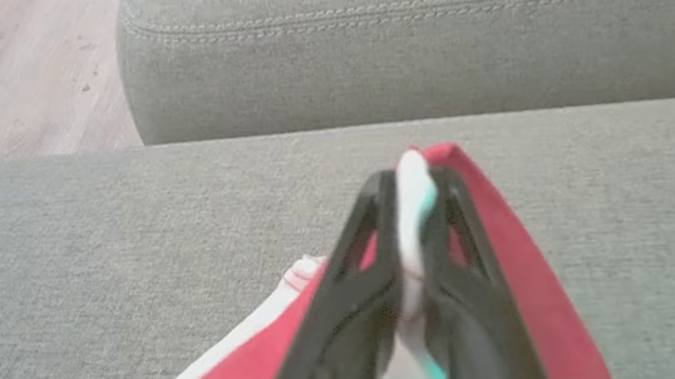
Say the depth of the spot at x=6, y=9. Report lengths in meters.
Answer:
1.114 m
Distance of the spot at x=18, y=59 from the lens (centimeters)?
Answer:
101.8 cm
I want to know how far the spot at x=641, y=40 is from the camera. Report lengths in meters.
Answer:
0.316 m
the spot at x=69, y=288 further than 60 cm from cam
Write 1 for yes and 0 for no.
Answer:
0
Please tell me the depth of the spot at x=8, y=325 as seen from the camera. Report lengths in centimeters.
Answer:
24.5 cm
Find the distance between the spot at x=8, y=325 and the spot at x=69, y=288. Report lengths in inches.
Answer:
1.0 in
